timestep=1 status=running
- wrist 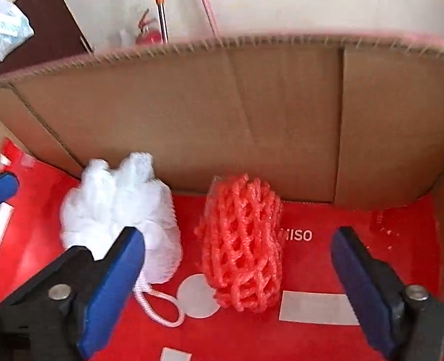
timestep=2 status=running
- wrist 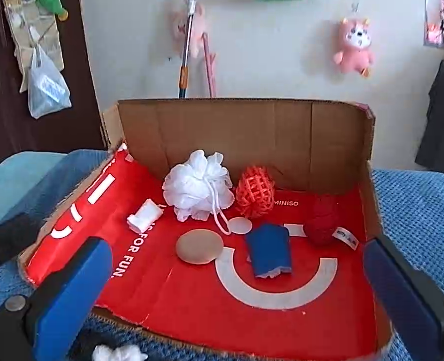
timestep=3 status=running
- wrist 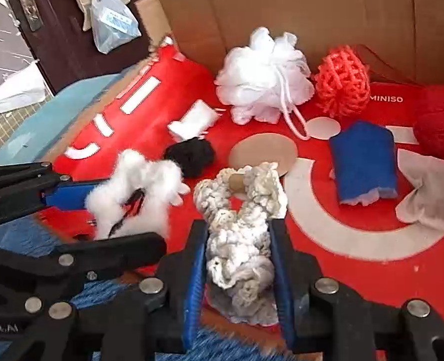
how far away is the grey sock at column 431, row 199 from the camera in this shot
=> 6.3 in
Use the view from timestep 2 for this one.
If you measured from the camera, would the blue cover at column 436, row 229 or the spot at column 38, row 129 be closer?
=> the blue cover at column 436, row 229
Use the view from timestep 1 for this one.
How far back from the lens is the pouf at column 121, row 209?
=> 7.4 in
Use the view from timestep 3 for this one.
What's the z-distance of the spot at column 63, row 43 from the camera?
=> 42.6 in
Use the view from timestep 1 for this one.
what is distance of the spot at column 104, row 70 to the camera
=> 5.6 in
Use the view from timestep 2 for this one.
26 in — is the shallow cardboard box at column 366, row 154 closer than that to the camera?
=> yes
